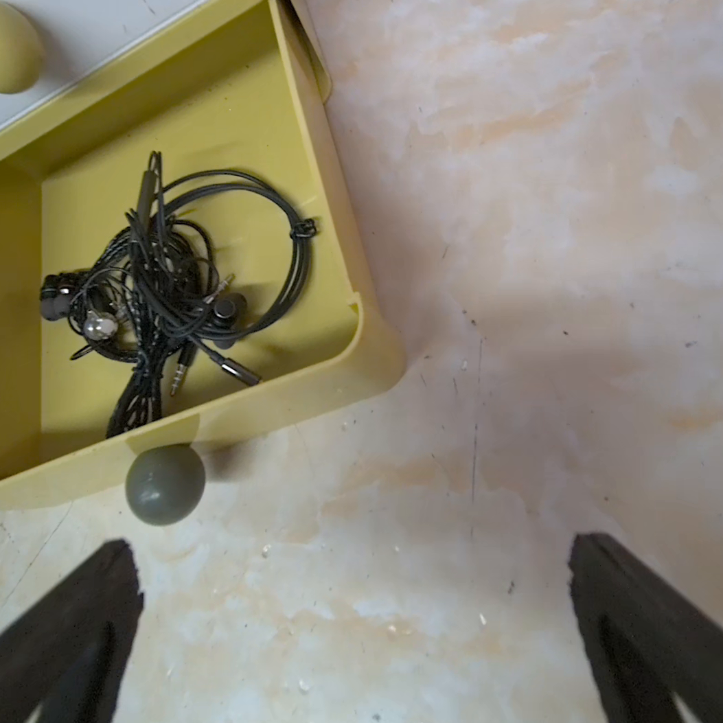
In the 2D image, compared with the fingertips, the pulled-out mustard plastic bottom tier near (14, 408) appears higher.
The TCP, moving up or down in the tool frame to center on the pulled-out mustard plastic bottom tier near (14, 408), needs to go 6 centimeters down.
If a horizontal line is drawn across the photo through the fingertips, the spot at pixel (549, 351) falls above it.
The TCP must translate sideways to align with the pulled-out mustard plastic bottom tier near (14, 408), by 17 centimeters left.
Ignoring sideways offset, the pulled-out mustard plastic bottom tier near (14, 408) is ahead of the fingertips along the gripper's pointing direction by 12 centimeters.
